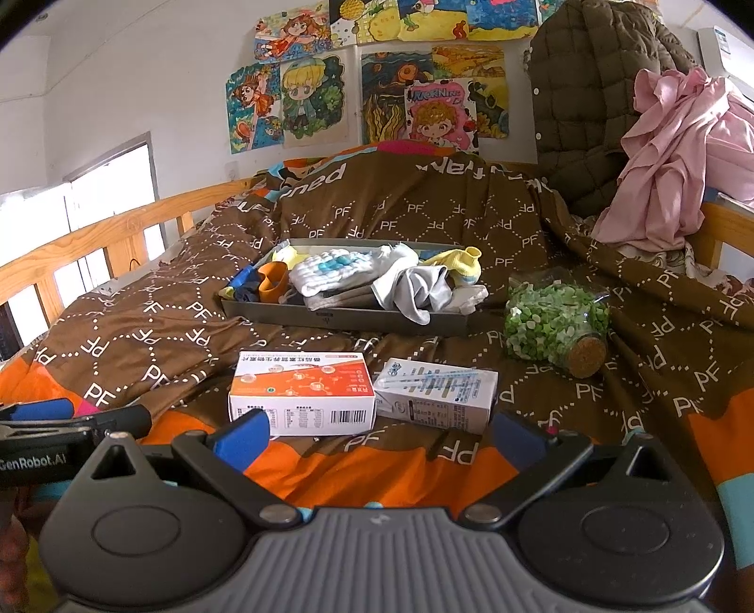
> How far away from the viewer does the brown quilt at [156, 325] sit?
14.8 in
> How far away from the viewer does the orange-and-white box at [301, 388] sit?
11.4 in
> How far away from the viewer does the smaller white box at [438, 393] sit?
12.1 in
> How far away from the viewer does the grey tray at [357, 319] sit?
17.2 in
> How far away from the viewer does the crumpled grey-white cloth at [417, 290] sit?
16.7 in
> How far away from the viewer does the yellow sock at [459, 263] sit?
17.1 in
